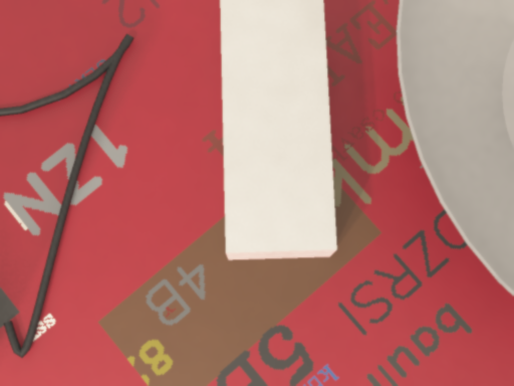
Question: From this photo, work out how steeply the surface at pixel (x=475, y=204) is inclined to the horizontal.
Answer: 45 degrees.

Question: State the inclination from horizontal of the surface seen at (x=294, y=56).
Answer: 0 degrees.

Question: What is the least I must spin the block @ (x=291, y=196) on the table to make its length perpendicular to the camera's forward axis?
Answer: 88 degrees.

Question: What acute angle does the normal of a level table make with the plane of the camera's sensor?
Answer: 79 degrees.

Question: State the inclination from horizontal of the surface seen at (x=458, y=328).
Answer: 0 degrees.

